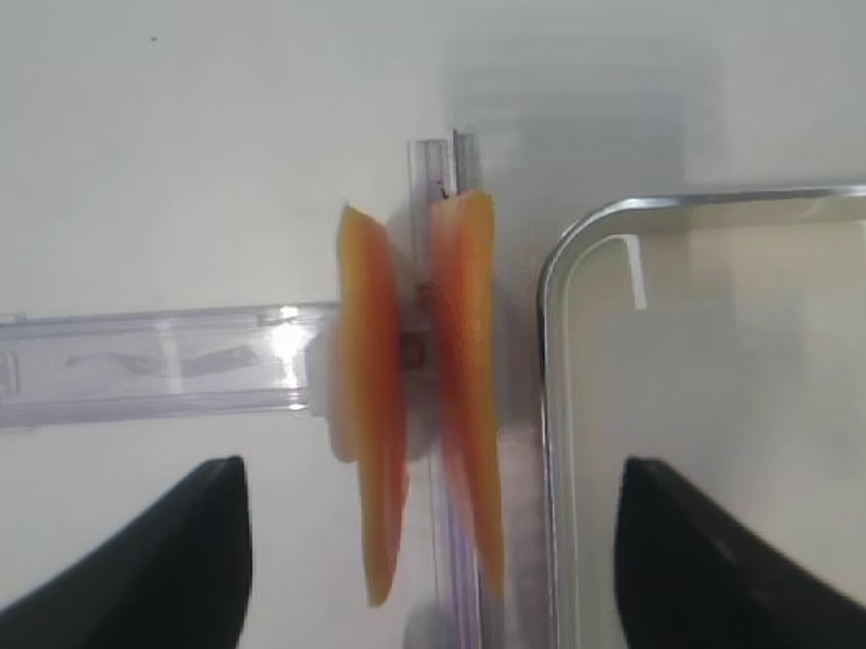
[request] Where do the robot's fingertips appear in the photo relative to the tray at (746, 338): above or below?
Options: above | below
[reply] below
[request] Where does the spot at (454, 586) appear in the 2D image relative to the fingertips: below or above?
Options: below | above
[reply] below
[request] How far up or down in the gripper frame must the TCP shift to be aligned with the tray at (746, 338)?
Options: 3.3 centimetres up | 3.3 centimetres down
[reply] 3.3 centimetres down
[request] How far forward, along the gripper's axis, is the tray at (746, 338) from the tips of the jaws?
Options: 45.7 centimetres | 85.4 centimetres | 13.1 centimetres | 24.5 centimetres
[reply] 13.1 centimetres
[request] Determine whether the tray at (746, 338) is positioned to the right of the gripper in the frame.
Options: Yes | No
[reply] Yes
